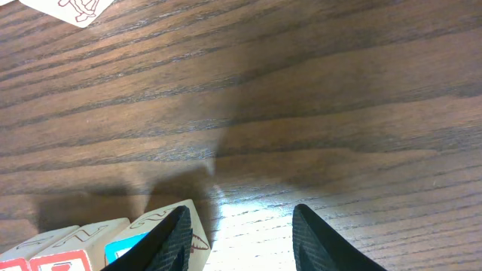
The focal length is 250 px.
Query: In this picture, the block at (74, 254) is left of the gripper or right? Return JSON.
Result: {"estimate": "left"}
